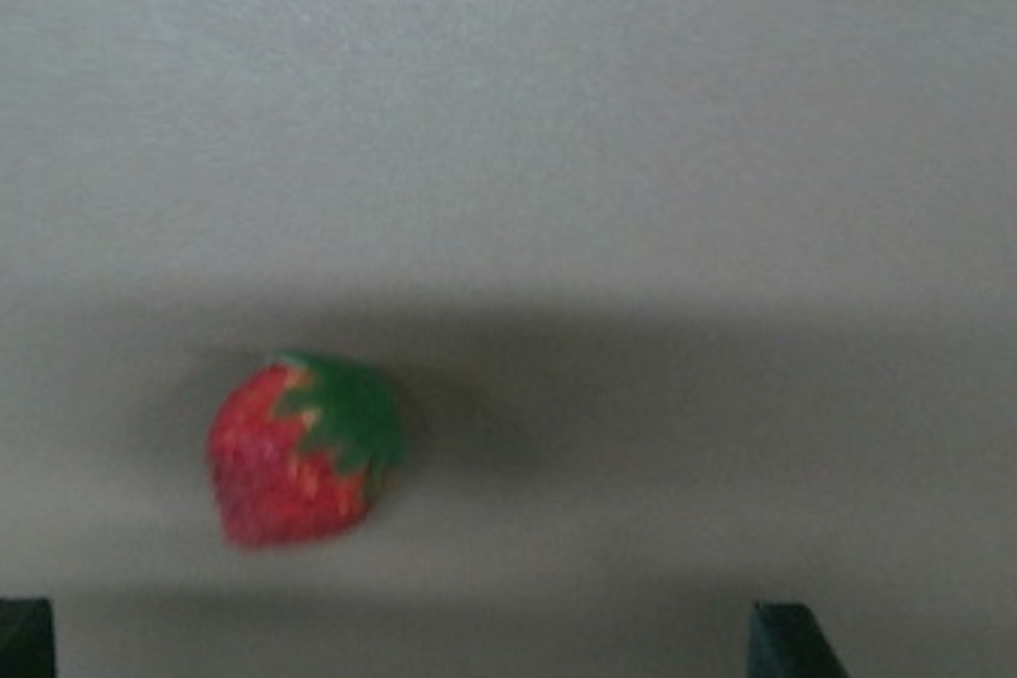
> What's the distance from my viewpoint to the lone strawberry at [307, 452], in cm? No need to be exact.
roughly 19cm
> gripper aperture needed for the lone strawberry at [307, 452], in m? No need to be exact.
roughly 0.03m
